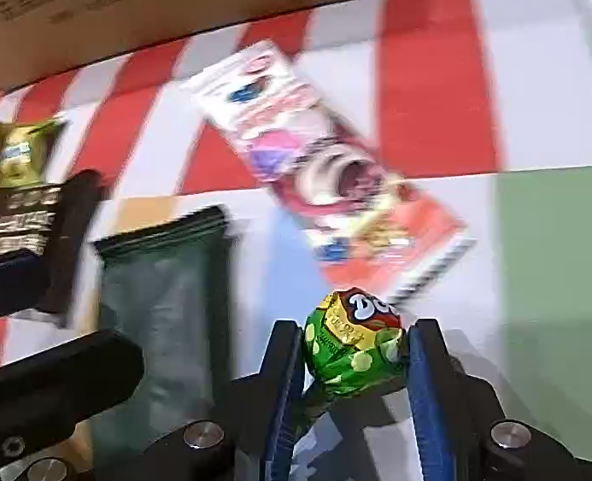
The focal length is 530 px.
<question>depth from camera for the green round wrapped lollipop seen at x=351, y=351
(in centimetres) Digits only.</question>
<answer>11.3</answer>
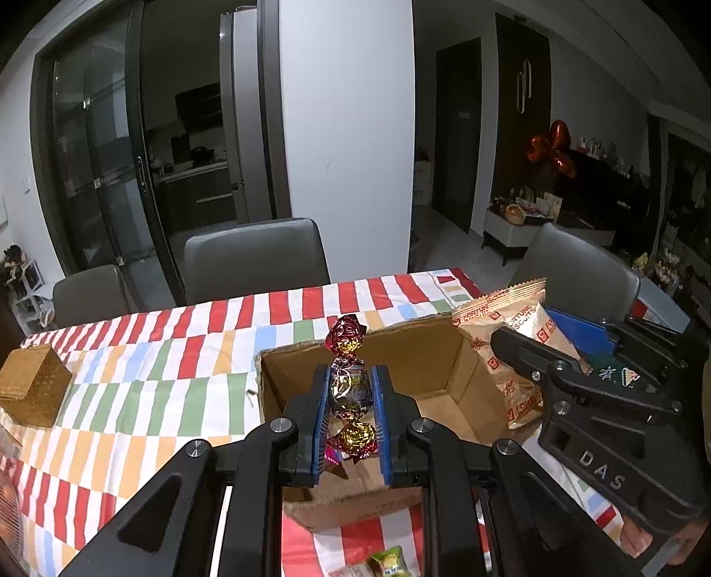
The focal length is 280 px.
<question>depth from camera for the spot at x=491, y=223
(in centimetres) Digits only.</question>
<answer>222.4</answer>
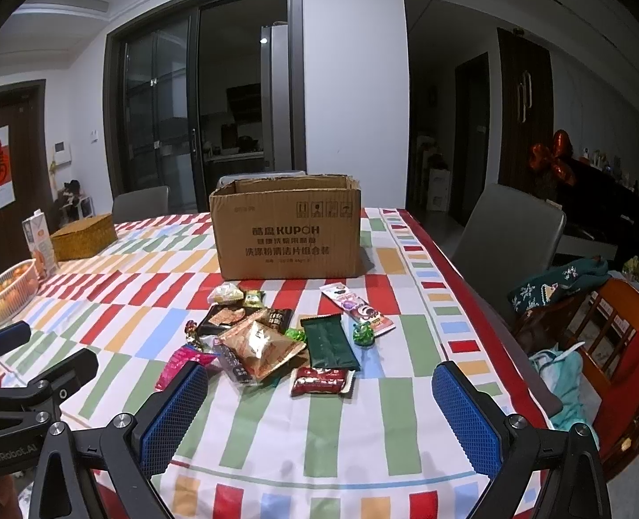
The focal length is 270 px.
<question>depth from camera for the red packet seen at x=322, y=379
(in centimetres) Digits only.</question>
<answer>24.5</answer>
